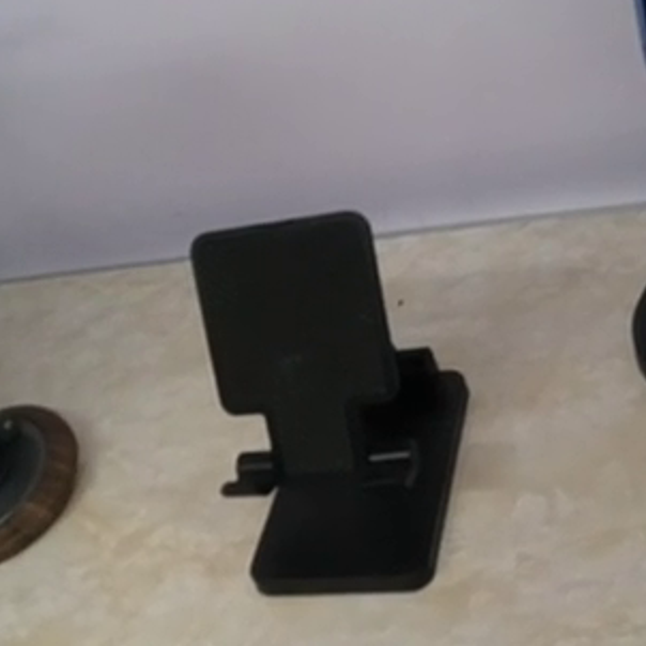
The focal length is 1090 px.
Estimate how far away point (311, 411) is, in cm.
38.4
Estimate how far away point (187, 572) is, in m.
0.420
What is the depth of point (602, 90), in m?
0.538
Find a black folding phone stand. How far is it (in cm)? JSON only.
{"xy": [381, 445], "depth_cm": 38.9}
